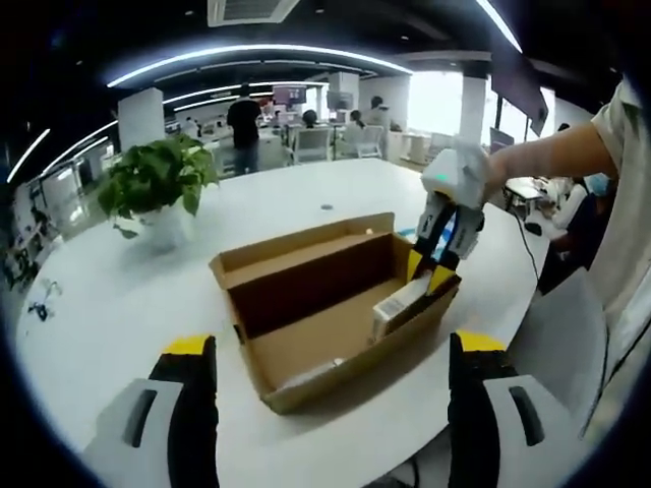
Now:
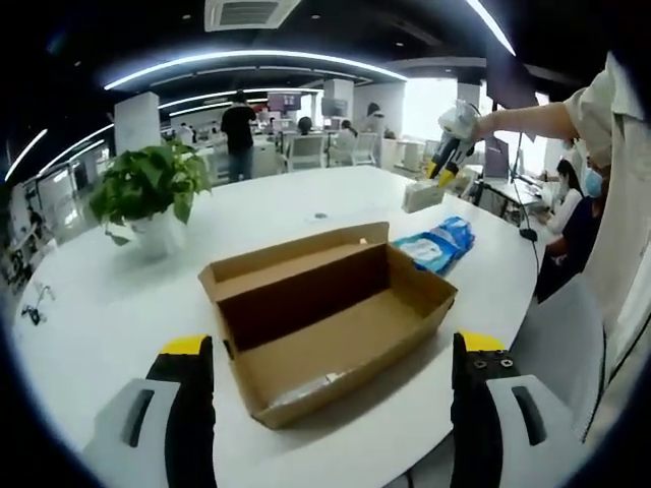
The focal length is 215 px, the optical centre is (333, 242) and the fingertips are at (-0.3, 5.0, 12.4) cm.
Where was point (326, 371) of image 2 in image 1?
[334, 355]
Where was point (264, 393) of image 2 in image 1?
[273, 377]
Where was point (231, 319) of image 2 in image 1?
[241, 306]
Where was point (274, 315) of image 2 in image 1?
[283, 302]
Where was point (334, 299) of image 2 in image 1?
[341, 287]
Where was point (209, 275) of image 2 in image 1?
[218, 264]
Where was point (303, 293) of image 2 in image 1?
[311, 280]
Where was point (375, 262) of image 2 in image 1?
[381, 252]
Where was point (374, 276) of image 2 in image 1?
[380, 265]
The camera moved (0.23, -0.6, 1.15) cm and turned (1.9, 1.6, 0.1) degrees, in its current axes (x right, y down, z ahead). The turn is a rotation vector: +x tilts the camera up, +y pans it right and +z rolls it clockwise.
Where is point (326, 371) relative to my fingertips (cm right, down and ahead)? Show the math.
Match in image 1: (334, 355)
Lens distortion: too large to triangulate
Depth by eye ≈ 24.8 cm
Right of the camera ≈ -0.9 cm
Down from the camera ≈ 17.0 cm
From the fingertips = (right, down, depth) − fingertips = (-0.9, 17.0, 24.8) − (-0.3, 5.0, 12.4) = (-0.6, 12.0, 12.4) cm
Between the fingers? no
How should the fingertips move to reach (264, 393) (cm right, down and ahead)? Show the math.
Match in image 1: (273, 377)
Lens distortion: too large to triangulate
Depth by eye ≈ 21.0 cm
Right of the camera ≈ -8.5 cm
Down from the camera ≈ 19.0 cm
From the fingertips = (right, down, depth) − fingertips = (-8.5, 19.0, 21.0) − (-0.3, 5.0, 12.4) = (-8.2, 14.0, 8.6) cm
Between the fingers? no
